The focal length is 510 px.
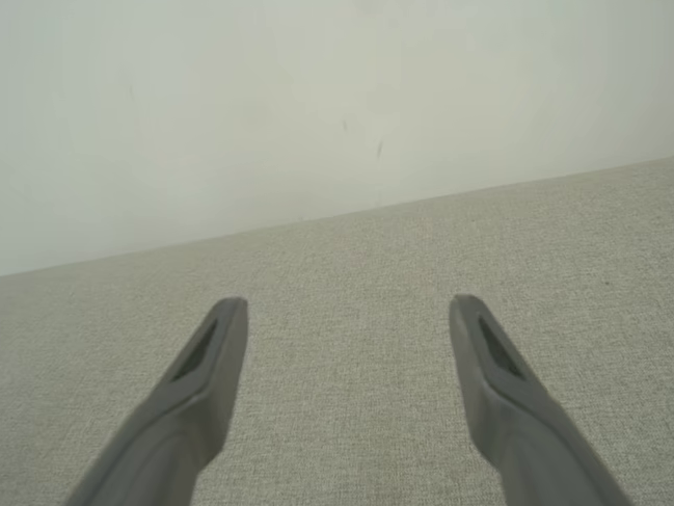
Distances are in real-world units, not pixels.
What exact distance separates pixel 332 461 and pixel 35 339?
269 mm

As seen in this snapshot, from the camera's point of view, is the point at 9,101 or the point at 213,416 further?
the point at 9,101

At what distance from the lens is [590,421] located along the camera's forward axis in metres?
0.206

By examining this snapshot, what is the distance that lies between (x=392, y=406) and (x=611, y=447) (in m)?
0.094

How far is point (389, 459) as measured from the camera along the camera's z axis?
217 millimetres

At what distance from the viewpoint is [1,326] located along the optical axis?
417 millimetres

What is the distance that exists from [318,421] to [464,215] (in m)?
0.207

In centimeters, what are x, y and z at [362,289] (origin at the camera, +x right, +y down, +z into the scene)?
(1.7, 2.3, 32.4)

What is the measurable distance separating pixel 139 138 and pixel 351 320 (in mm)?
430

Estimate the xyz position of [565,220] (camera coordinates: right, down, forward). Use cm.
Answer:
(15.6, -2.2, 33.9)

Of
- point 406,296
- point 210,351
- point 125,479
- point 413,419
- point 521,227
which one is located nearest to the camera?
point 125,479

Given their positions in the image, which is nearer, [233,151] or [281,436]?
[281,436]

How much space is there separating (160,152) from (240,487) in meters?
0.480

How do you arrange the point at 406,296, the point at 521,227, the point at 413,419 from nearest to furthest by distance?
the point at 413,419, the point at 406,296, the point at 521,227

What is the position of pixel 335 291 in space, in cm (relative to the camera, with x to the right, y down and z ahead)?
(0.0, 2.5, 33.0)

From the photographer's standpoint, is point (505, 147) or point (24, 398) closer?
point (24, 398)

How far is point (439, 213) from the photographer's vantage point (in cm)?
39.9

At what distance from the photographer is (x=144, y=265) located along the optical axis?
449 millimetres

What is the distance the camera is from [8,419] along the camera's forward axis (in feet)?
1.007

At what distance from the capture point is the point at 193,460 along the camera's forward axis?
7.8cm

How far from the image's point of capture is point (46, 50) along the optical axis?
572 mm

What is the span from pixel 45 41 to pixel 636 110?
2.086ft

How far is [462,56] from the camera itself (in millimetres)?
506
